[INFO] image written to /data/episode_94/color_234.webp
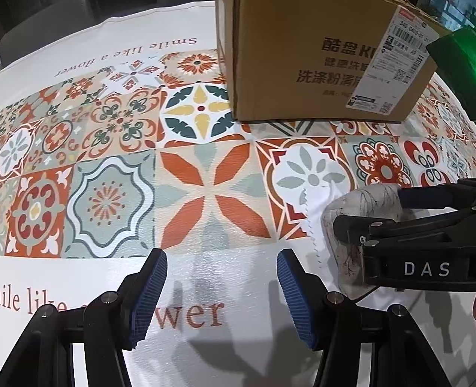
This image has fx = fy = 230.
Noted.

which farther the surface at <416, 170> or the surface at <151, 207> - The surface at <416, 170>
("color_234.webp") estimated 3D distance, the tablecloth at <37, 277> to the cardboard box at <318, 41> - 0.31 meters
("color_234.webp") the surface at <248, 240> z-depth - 0.17 meters
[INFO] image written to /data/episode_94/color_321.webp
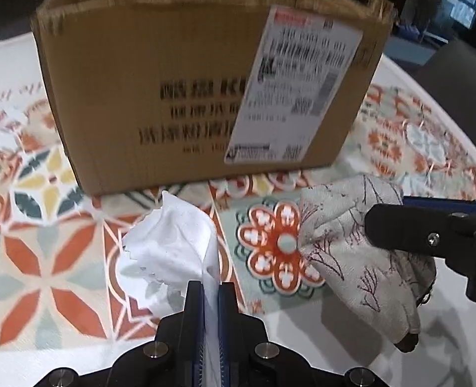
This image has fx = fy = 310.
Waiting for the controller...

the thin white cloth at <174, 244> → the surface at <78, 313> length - 0.10 meters
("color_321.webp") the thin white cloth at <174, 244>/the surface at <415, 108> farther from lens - The surface at <415, 108>
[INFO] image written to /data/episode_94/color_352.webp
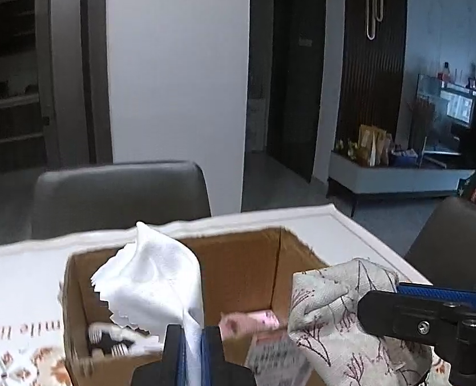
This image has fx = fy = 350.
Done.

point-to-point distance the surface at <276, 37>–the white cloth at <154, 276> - 3.67 meters
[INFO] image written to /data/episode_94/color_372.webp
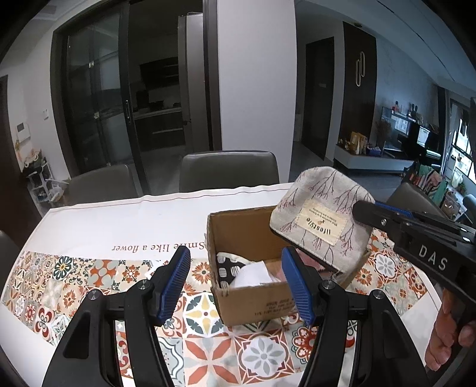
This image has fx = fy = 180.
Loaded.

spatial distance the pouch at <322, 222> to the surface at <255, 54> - 1.35 meters
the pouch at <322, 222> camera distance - 0.16 meters
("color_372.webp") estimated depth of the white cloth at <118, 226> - 0.49 meters
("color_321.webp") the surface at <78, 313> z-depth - 0.17 meters
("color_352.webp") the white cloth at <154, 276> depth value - 0.13 meters
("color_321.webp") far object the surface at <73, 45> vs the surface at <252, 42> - The surface at <252, 42>
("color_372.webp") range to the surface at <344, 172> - 2.21 meters
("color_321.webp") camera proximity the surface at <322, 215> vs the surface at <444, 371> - The surface at <322, 215>
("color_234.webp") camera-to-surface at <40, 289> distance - 0.13 meters
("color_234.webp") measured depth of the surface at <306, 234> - 0.17 meters
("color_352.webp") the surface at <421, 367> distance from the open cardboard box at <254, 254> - 0.26 meters
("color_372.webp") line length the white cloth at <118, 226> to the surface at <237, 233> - 0.41 meters
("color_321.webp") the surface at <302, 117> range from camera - 0.23 meters
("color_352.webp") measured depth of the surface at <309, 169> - 3.12 meters
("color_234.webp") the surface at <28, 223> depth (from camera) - 0.16 meters
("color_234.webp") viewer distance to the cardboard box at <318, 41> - 0.14 meters
